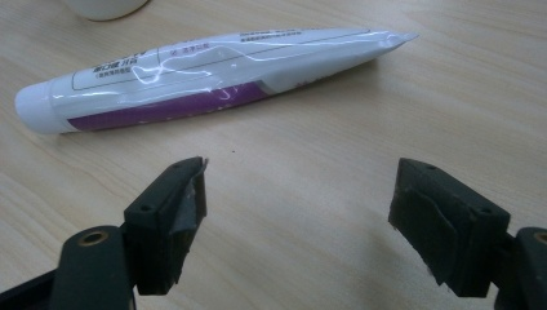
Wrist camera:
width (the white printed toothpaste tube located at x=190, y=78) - 3.6 cm
